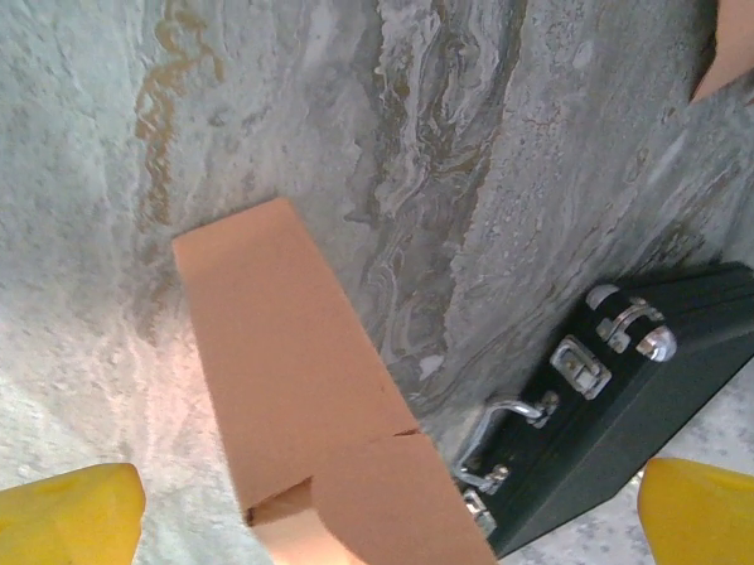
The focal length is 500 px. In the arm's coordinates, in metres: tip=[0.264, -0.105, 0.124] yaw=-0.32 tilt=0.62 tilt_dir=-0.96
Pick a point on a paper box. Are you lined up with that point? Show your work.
Paper box: pixel (351, 498)
Going straight down, the gripper lands at: (214, 196)
Gap right in the image ~ -0.005 m (measured parallel to the ground, though from here the point appears right of the landing spot)
Gap up in the image ~ -0.006 m
Image right, in the arm's axes = (cos(yaw), sin(yaw)) = (cos(-0.32), sin(-0.32)) = (0.949, -0.315)
Image up, in the arm's axes = (-sin(yaw), cos(yaw)) = (0.315, 0.949)
Move = gap right * image right + gap up * image up = -0.005 * (0.949, -0.315) + (-0.006) * (0.315, 0.949) = (-0.007, -0.004) m
New position = tip + move = (0.264, -0.105) + (-0.007, -0.004) = (0.257, -0.109) m
Distance to move = sqrt((-0.007)**2 + (-0.004)**2) = 0.008 m
Lined up (within 0.02 m)? 0.008 < 0.02, so yes
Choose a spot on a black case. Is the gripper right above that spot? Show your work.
Black case: pixel (549, 467)
Going straight down, the gripper lands at: (214, 196)
Gap right in the image ~ 0.172 m
Gap up in the image ~ -0.264 m
Image right, in the arm's axes = (cos(yaw), sin(yaw)) = (cos(-0.32), sin(-0.32)) = (0.949, -0.315)
Image up, in the arm's axes = (-sin(yaw), cos(yaw)) = (0.315, 0.949)
Move = gap right * image right + gap up * image up = 0.172 * (0.949, -0.315) + (-0.264) * (0.315, 0.949) = (0.080, -0.305) m
New position = tip + move = (0.264, -0.105) + (0.080, -0.305) = (0.344, -0.410) m
Distance to move = sqrt(0.080**2 + (-0.305)**2) = 0.315 m
Lined up (within 0.02 m)? 0.315 >= 0.02, so no
